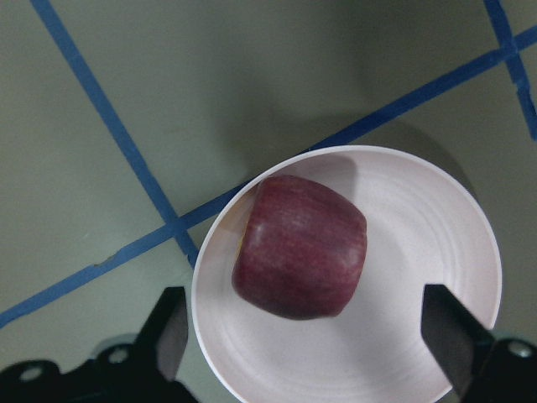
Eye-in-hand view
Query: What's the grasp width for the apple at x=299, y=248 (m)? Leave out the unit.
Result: 0.060
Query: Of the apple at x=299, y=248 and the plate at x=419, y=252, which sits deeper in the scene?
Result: plate
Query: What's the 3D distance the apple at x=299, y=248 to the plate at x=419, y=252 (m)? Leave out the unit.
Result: 0.116
